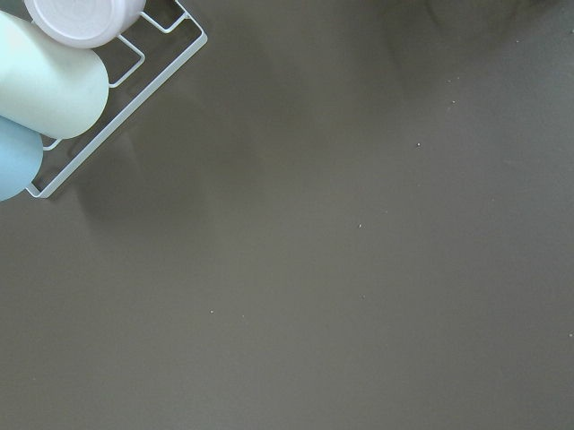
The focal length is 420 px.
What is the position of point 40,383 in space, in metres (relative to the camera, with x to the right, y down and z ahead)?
(-0.248, 0.168, 0.418)

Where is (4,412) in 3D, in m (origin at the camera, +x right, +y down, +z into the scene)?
(-0.289, 0.199, 0.422)

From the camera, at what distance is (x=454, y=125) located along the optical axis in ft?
1.24

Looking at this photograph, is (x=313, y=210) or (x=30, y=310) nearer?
(x=313, y=210)

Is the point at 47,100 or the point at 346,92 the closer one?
the point at 47,100

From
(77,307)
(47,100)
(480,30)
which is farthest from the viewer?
(77,307)

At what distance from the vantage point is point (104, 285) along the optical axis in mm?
411

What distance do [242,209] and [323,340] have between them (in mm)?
146

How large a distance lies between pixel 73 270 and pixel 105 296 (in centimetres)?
4.2

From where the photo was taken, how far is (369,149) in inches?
15.21

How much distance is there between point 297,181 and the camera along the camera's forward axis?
0.39 metres

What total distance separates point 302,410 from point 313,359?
5.0cm

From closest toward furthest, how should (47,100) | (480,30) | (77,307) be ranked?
(47,100) → (480,30) → (77,307)

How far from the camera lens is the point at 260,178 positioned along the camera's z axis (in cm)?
39.6

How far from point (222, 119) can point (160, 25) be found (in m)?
0.11

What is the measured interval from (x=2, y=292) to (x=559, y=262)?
0.54 meters

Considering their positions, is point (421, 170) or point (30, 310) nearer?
point (421, 170)

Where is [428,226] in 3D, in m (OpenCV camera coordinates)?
(0.129, 0.008, 0.382)

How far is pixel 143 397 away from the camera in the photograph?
0.41 m

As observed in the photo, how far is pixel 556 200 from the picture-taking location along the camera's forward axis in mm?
372

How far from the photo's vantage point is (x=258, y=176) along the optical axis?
39.6cm

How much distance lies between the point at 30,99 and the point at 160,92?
0.451ft

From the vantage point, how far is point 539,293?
37.4 centimetres
